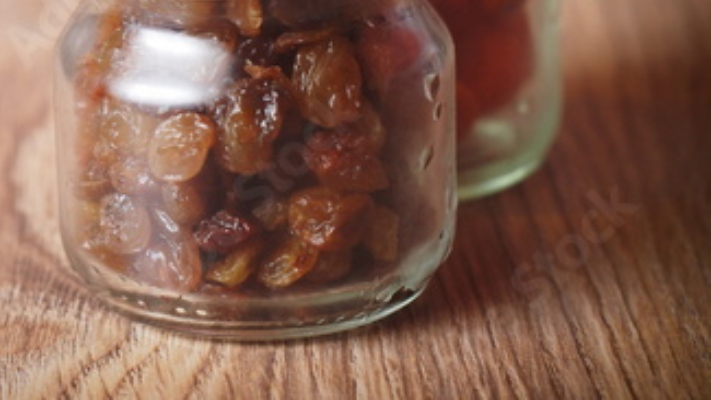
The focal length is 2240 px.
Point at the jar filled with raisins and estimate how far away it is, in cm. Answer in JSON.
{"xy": [257, 106], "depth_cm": 33.3}
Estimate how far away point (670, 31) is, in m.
0.461
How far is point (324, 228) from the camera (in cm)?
33.2
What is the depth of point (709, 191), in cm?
39.1
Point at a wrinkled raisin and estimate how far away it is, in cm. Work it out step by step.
Location: (329, 81)
Opposite edges: (322, 42), (335, 125)
Apparent span = sqrt((335 - 322)**2 + (125 - 42)**2) = 84 px
Real span ~ 1.2 cm
Depth = focal length * real span / apparent span = 2240 * 1.2 / 84 = 32.0 cm
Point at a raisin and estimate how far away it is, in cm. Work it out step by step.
Location: (250, 125)
Opposite edges: (235, 171), (265, 79)
Apparent span = sqrt((265 - 235)**2 + (171 - 79)**2) = 97 px
Real span ~ 1.4 cm
Depth = focal length * real span / apparent span = 2240 * 1.4 / 97 = 32.3 cm
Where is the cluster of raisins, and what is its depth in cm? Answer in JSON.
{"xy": [259, 125], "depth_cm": 33.1}
